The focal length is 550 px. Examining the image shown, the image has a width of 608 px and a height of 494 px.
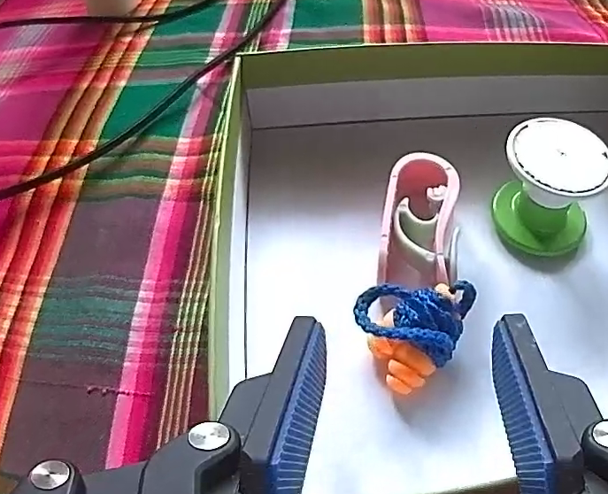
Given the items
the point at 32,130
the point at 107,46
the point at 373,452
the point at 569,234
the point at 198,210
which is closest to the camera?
the point at 373,452

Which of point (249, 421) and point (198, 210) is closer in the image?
point (249, 421)

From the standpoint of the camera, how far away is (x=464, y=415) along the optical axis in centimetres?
13.6

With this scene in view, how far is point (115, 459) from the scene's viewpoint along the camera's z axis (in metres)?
0.14

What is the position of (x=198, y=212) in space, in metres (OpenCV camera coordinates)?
(-0.037, -0.012, 0.189)

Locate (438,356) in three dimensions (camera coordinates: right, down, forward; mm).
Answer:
(34, 28, 135)

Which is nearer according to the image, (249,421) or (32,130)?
(249,421)

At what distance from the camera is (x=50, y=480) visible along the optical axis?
0.07 meters

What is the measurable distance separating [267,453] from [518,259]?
11.5 centimetres

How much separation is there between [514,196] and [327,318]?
0.08 m

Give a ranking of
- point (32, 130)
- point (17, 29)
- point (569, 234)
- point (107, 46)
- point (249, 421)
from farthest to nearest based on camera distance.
point (17, 29) → point (107, 46) → point (32, 130) → point (569, 234) → point (249, 421)

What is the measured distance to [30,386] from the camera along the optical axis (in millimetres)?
152

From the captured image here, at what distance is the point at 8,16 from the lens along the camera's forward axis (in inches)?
12.12

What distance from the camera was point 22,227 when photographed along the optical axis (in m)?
0.19

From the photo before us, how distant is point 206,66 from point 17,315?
0.435 feet

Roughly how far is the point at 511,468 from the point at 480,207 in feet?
0.29

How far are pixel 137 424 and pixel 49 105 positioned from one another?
0.16m

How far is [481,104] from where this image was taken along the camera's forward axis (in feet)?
0.65

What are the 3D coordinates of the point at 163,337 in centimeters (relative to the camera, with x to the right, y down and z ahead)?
(-4.3, 2.7, 16.0)

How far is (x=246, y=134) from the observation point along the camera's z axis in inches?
7.64

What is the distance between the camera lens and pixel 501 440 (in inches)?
5.14

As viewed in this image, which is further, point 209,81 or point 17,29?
point 17,29

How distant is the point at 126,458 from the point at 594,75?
0.21 m
